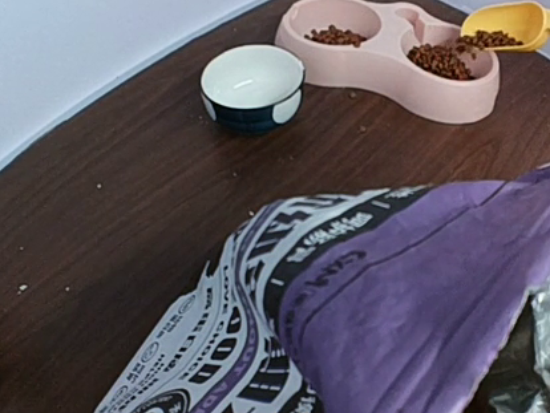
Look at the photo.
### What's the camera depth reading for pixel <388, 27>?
53.5 cm

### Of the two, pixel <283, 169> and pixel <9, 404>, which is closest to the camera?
pixel <9, 404>

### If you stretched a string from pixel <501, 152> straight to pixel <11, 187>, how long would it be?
59.0 cm

